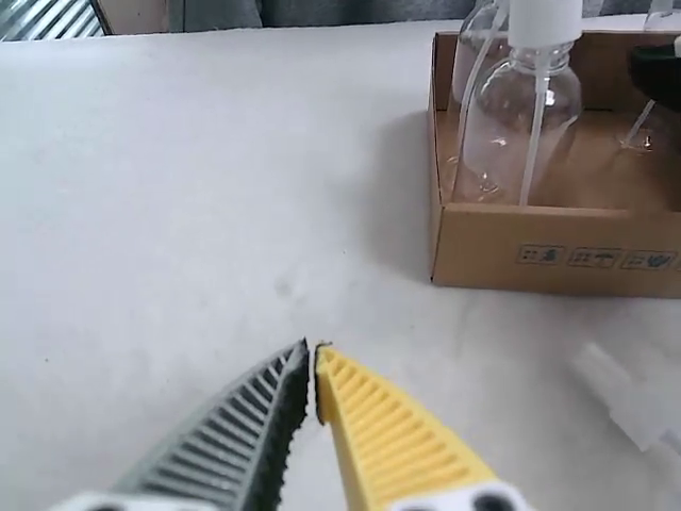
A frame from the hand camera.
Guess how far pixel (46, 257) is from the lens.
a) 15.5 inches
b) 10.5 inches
b)
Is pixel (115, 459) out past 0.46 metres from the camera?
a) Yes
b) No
b)
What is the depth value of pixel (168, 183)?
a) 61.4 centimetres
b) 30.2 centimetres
b)
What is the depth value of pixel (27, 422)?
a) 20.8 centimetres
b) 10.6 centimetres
a)
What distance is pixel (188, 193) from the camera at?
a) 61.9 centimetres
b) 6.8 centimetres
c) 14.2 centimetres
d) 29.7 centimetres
d)
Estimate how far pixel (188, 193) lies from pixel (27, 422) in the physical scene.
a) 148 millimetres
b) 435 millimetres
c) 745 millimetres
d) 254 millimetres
a)
